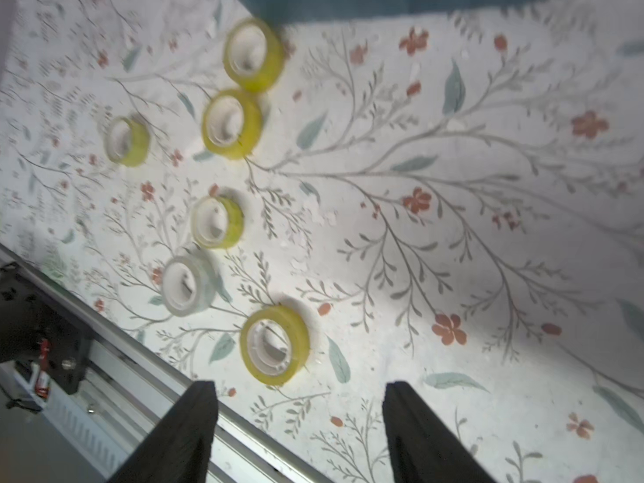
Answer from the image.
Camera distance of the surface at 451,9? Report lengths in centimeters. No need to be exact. 18 cm
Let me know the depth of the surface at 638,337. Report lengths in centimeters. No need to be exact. 16 cm
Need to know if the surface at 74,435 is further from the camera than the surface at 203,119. yep
